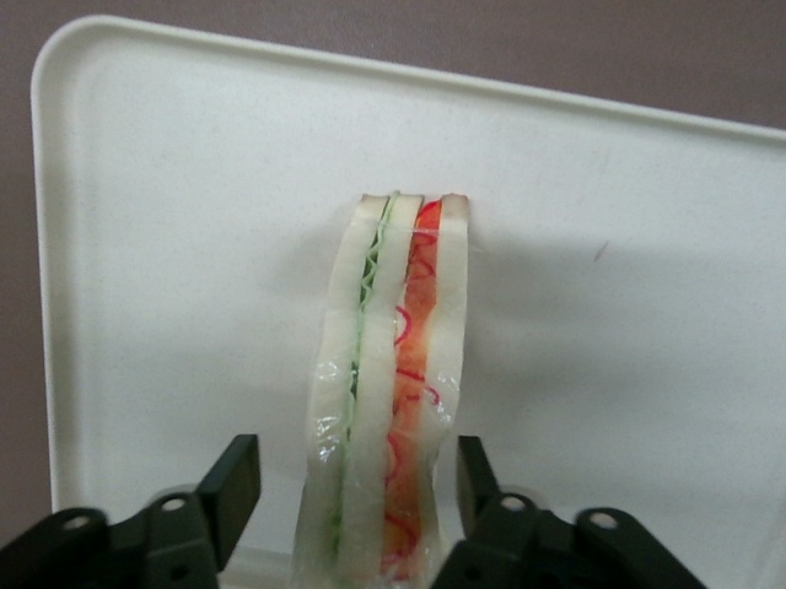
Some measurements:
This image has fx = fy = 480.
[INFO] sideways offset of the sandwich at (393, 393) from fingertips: 1.1 centimetres to the right
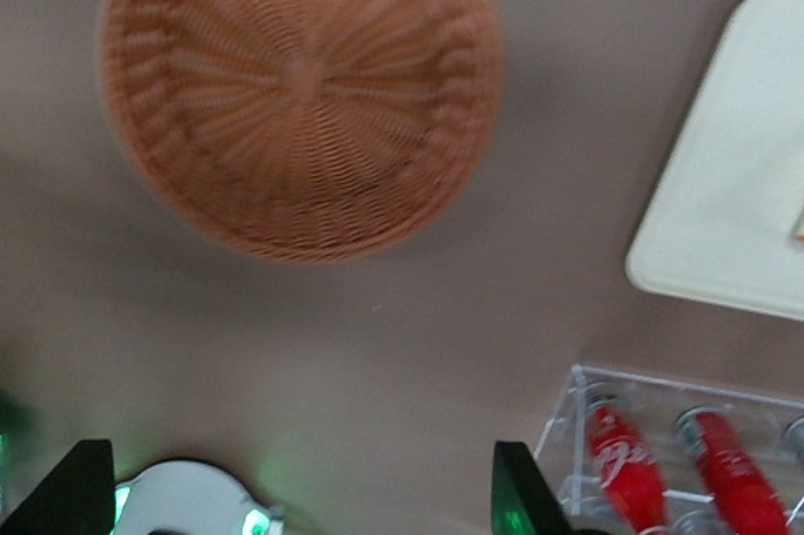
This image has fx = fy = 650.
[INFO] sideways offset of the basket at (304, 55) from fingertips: 2.7 centimetres to the left
